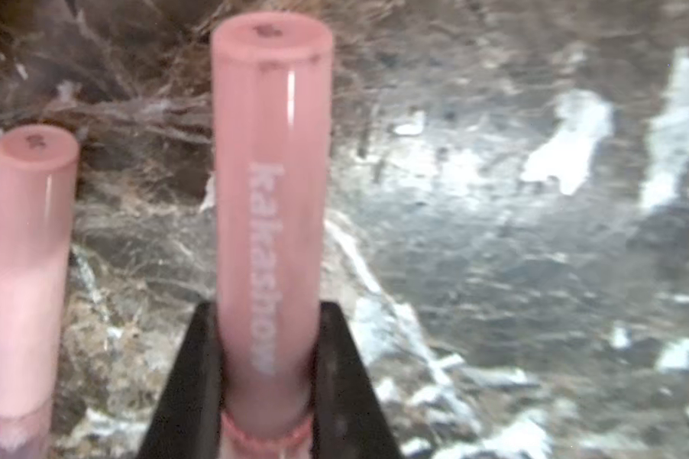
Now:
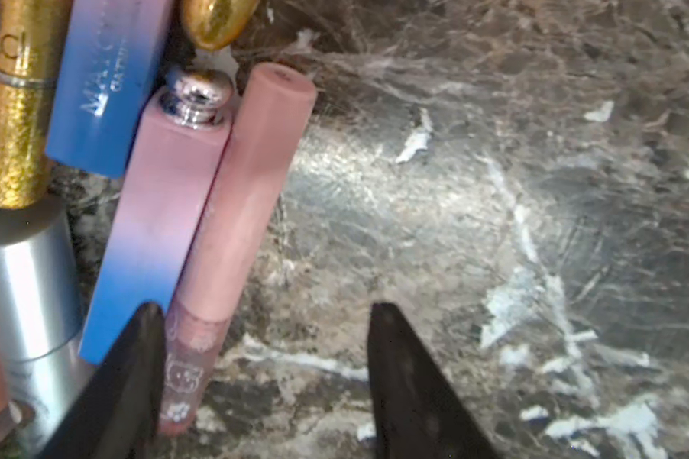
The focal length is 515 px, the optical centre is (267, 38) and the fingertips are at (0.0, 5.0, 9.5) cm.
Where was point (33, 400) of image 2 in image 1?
out of view
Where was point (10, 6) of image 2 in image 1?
out of view
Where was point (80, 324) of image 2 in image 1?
out of view
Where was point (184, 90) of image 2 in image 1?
out of view
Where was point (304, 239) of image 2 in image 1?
[124, 303]
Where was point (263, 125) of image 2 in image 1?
[12, 204]
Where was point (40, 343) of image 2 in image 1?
out of view
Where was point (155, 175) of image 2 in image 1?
out of view
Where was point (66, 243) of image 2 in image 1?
out of view
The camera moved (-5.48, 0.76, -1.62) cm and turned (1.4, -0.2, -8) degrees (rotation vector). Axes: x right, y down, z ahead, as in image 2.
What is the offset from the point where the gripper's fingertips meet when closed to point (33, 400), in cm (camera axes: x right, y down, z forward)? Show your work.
Match in image 1: out of view, so can't triangulate
Depth by eye ≈ 13.7 cm
Right of the camera ≈ -6.2 cm
Down from the camera ≈ 9.0 cm
From the fingertips = (right, down, depth) - fingertips = (-6.2, 9.0, 13.7) - (0.0, 5.0, 9.5) = (-6.2, 4.0, 4.2) cm
Between the fingers? no
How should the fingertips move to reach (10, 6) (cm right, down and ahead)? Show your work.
Match in image 1: out of view, so can't triangulate
Depth by eye ≈ 11.3 cm
Right of the camera = (x - centre x) × depth / focal length = (10 - 267) × 11.3 / 515 = -5.6 cm
Down from the camera = (y - centre y) × depth / focal length = (6 - 38) × 11.3 / 515 = -0.7 cm
From the fingertips = (right, down, depth) - fingertips = (-5.6, -0.7, 11.3) - (0.0, 5.0, 9.5) = (-5.6, -5.7, 1.8) cm
Between the fingers? no
